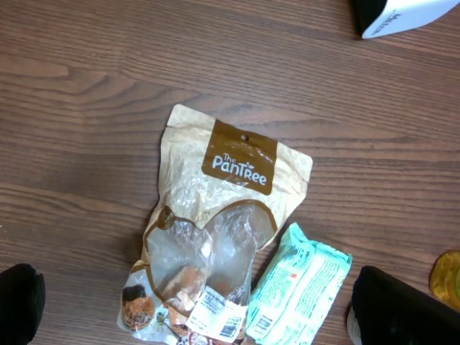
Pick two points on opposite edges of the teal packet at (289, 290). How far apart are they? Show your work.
True size ≈ 7.3 cm
Opposite edges: (263, 276), (328, 311)
Size in pixels = √((328 - 263)² + (311 - 276)²) = 74 px
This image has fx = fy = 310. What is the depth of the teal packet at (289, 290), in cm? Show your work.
Distance from the camera = focal length × true size / size in pixels = 310 × 7.3 / 74 = 30.6 cm
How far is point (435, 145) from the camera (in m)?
0.34
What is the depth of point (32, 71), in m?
0.30
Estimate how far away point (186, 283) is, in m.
0.29
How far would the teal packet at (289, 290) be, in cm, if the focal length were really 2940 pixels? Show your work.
Distance from the camera = focal length × true size / size in pixels = 2940 × 7.3 / 74 = 290.0 cm
